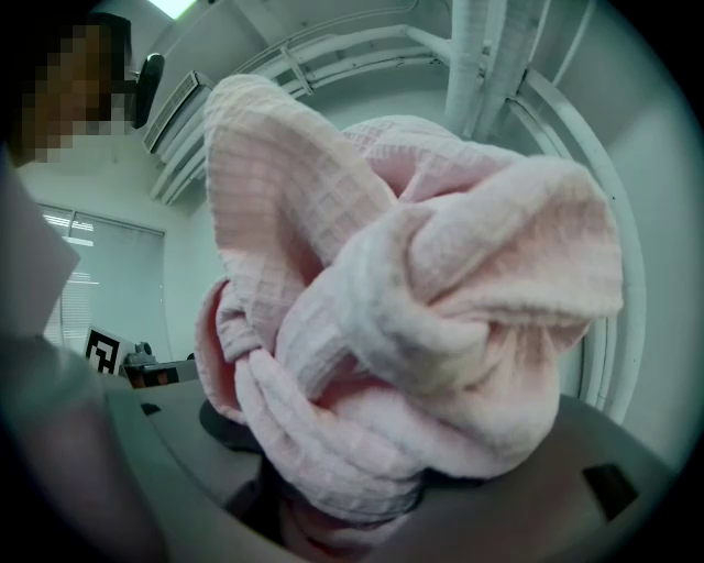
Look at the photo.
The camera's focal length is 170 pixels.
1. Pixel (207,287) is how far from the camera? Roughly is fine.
109 centimetres.
